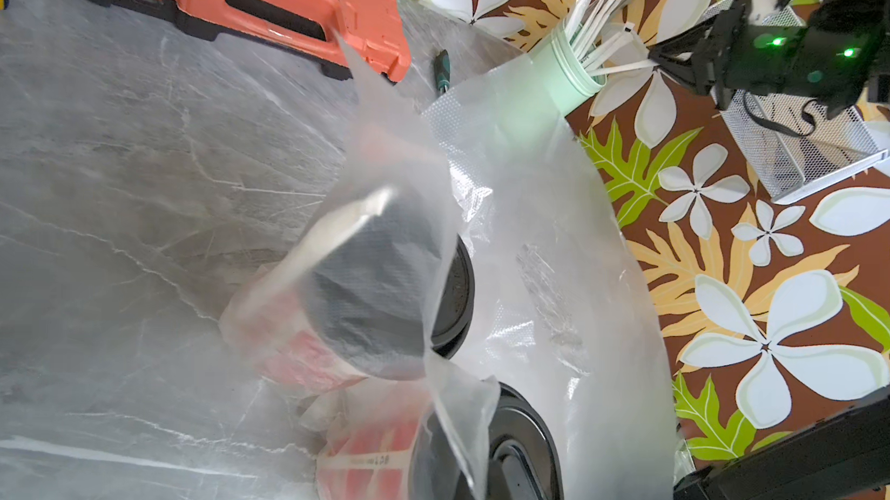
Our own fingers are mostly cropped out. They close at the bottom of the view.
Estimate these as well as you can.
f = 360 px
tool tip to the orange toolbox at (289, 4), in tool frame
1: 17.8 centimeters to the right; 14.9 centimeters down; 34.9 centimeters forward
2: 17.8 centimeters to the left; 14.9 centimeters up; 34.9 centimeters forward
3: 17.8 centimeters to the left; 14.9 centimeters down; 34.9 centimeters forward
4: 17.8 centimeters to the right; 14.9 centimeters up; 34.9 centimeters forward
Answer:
2
